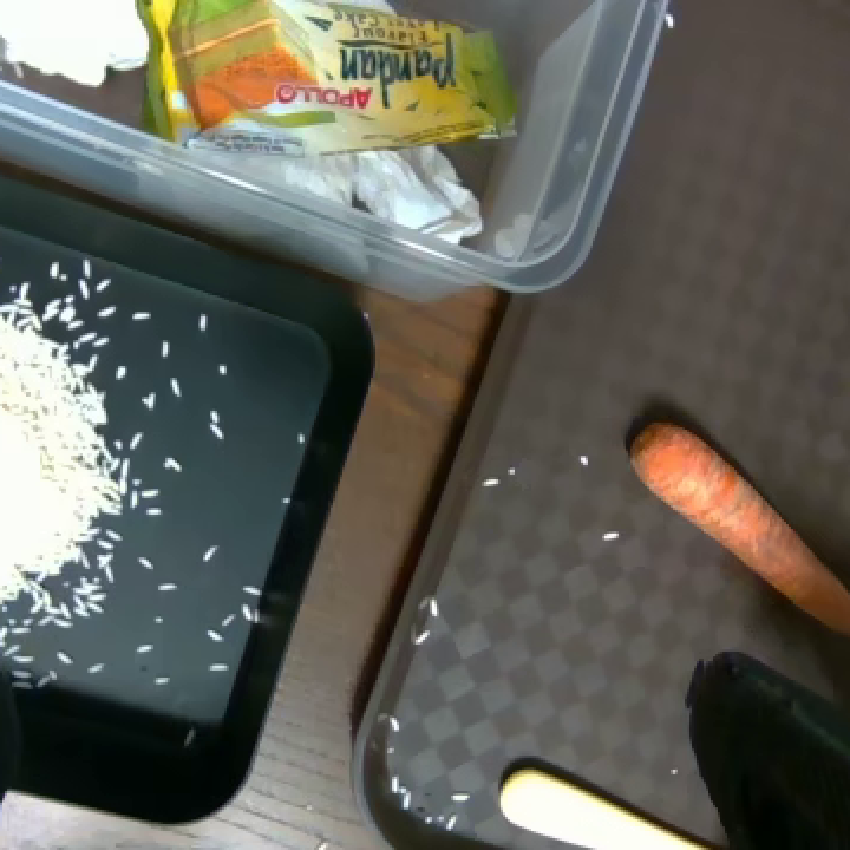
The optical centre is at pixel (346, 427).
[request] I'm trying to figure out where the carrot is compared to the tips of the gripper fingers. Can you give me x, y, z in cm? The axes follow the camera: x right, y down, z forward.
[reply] (13.3, -1.5, 20.6)
